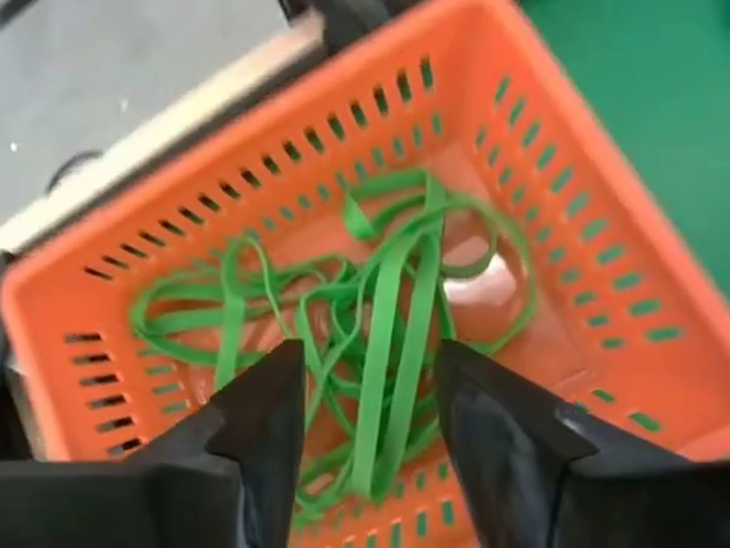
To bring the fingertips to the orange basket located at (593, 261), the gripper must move 5.7 cm right, 1.8 cm up and 1.9 cm forward.
